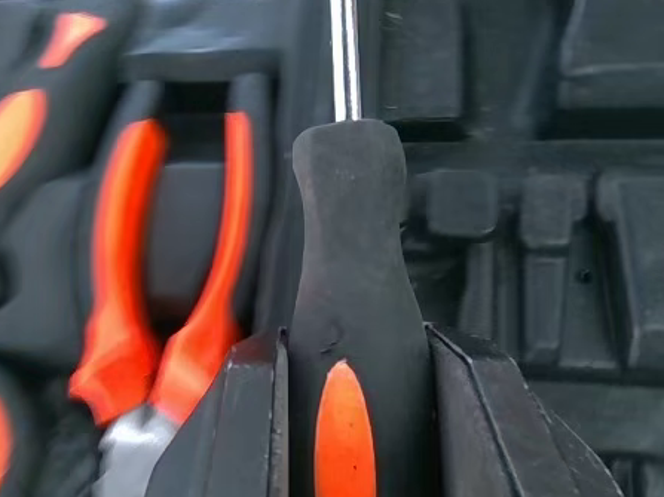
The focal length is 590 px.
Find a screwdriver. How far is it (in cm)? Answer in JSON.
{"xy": [348, 405], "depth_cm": 8.0}
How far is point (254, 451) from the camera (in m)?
0.06
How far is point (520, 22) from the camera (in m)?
0.17
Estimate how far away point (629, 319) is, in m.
0.13
